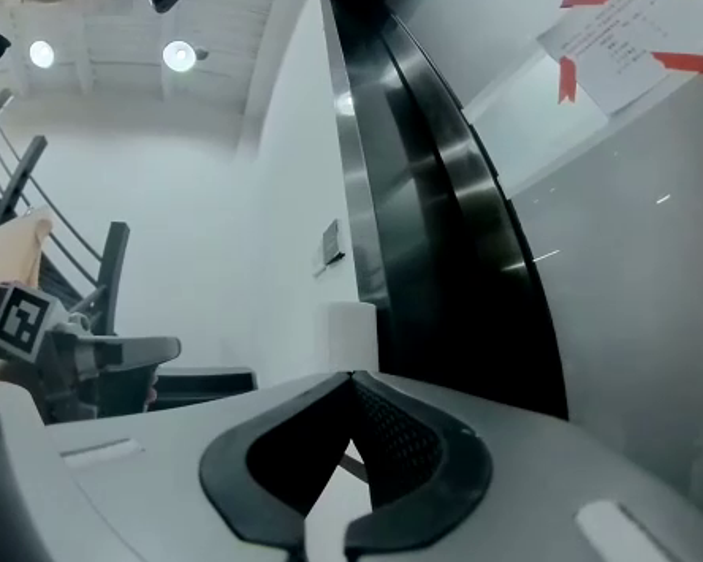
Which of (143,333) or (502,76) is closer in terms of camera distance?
(502,76)

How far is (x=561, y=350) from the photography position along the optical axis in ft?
0.95

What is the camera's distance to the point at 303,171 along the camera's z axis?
0.85 meters

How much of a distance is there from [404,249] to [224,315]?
10.523 ft

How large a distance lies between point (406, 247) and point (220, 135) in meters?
4.76

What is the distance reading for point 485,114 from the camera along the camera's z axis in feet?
1.23

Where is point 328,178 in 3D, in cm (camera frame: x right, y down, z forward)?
(-6.4, -28.3, 61.7)

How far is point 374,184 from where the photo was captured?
0.35 m

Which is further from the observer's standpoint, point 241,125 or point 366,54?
point 241,125

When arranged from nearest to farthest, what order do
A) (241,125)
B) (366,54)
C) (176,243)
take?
(366,54), (176,243), (241,125)

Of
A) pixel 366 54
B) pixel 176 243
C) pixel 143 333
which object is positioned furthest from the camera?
pixel 176 243

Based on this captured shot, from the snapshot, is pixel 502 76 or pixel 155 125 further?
pixel 155 125

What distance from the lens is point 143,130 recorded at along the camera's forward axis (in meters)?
2.92

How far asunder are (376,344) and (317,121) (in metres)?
0.82

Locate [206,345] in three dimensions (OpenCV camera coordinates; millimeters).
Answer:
(-1862, 872, 2801)

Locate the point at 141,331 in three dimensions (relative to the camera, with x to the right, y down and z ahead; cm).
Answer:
(-268.2, 71.6, 248.9)

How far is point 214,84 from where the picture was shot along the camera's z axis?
11.011 feet

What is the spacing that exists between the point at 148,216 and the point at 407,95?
3.86m

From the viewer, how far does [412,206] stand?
0.38m

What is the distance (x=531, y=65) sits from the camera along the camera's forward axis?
267 mm

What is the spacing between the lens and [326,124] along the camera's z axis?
0.66 meters

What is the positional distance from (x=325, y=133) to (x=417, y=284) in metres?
0.60

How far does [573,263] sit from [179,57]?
15.892 feet
